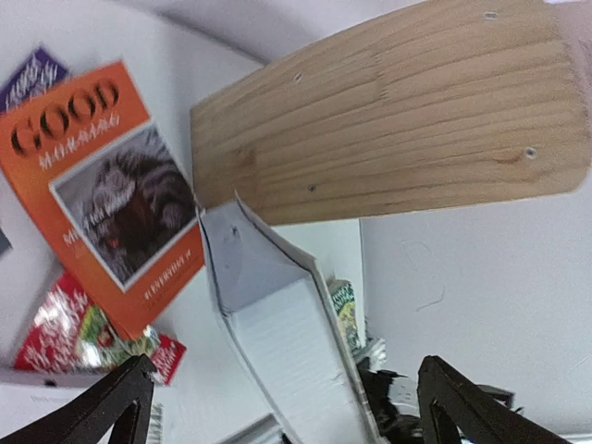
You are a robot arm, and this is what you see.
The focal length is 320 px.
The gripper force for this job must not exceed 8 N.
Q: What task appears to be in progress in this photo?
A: Handling or arranging books
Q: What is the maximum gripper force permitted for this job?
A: 8 N
Q: Please give distance of the point at (173,194) from the book located at (102,185). I need it in meters. Return JSON.
A: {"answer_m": 0.090}
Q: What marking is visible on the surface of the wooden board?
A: Wood grain with dark knots
Q: Can you tell if the book located at (102,185) is more than 0.5 metres away from the camera? Return JSON.
A: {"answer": false}
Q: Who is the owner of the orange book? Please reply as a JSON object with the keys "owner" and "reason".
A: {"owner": null, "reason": "The owner cannot be determined from the photo."}
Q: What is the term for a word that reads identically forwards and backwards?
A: Such a word is called a palindrome.
